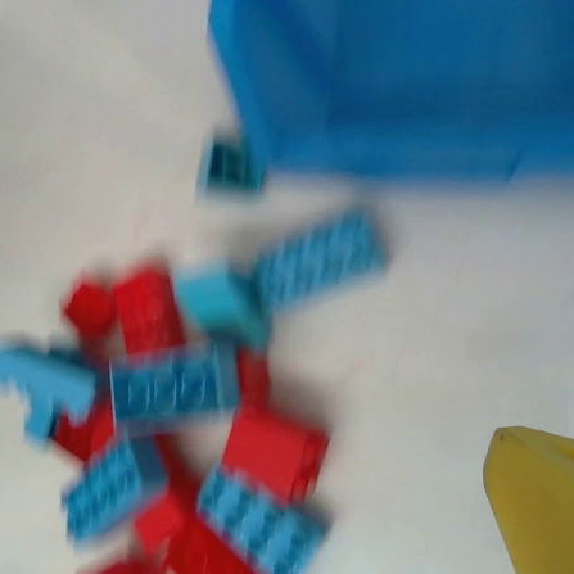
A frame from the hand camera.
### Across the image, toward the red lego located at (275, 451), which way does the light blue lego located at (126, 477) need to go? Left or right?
Right.

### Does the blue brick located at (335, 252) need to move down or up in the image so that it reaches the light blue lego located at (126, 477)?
Down.

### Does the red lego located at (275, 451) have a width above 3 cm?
Yep.

